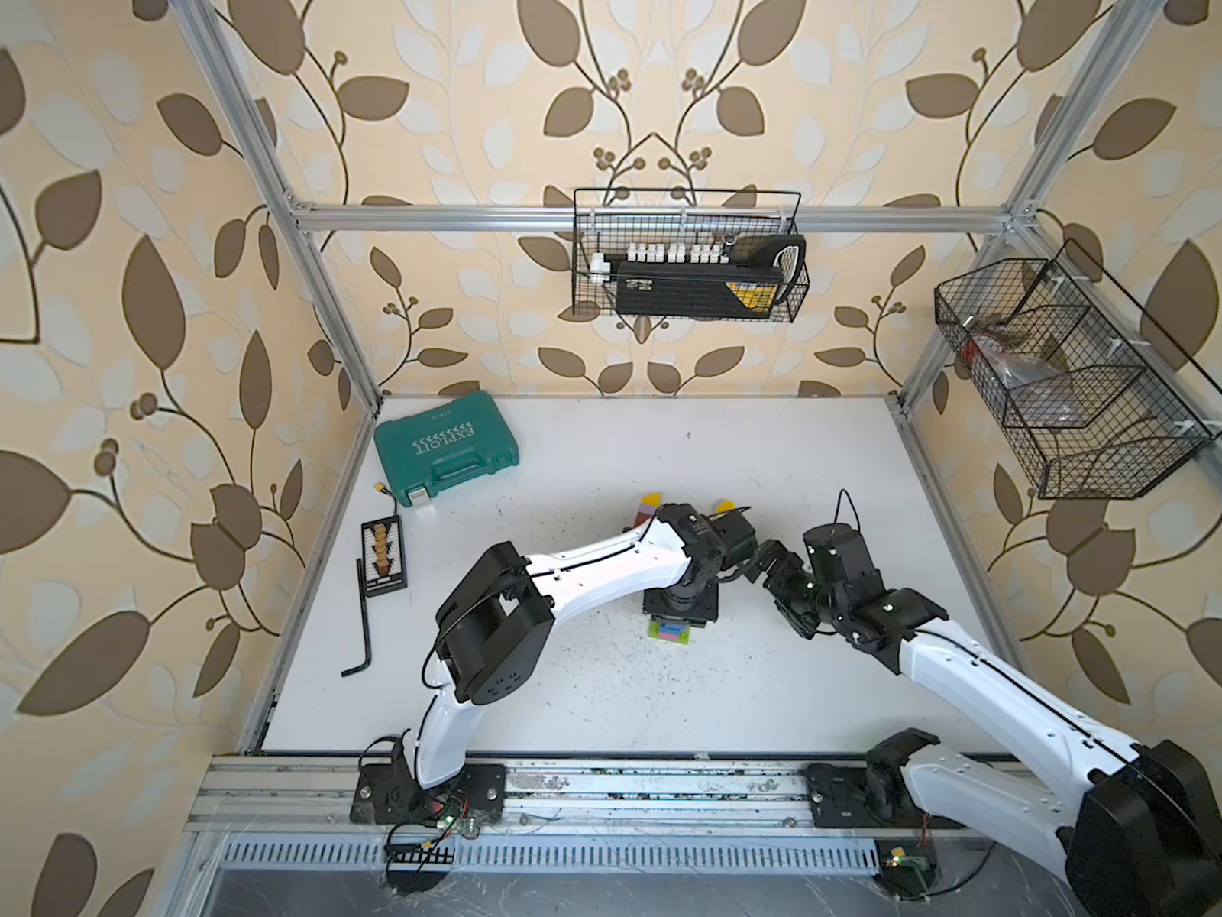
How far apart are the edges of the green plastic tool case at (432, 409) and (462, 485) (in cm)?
18.0
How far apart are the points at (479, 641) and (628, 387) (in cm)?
81.5
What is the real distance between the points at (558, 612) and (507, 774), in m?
0.419
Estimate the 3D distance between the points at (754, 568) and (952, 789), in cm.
30.8
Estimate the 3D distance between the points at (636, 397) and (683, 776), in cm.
75.0
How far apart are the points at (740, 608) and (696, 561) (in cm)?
37.4
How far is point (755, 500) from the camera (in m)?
1.063
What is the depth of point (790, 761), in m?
0.786
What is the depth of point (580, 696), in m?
0.845
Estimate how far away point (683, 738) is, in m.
0.811
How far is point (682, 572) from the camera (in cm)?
60.4
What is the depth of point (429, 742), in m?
0.593
